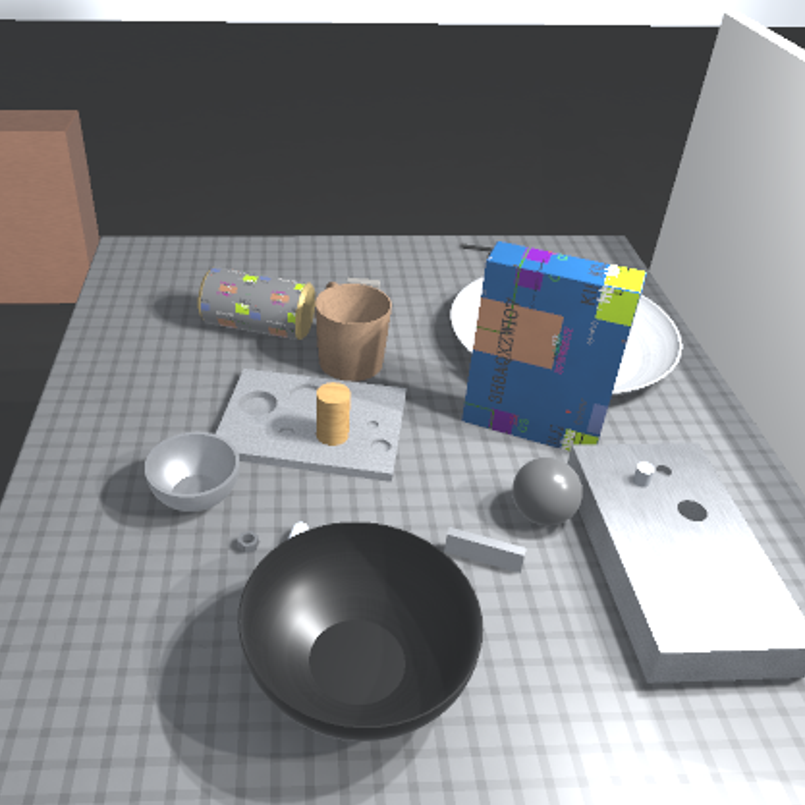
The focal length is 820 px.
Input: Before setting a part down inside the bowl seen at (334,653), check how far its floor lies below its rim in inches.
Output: About 2.2 inches
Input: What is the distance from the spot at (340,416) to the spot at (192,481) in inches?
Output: About 5.9 inches
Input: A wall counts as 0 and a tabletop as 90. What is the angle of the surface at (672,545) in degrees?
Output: About 90 deg
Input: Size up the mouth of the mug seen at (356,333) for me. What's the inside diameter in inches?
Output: About 3.0 inches
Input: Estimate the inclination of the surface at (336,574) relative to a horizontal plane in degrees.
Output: About 40 deg
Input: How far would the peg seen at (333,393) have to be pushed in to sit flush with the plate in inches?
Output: About 2.0 inches
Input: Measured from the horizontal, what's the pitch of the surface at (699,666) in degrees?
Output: About 90 deg
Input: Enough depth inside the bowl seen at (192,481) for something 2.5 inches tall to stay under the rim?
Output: No
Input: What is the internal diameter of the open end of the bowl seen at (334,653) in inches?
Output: About 6.6 inches
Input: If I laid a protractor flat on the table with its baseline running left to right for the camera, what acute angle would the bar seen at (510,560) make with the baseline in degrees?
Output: About 16 deg
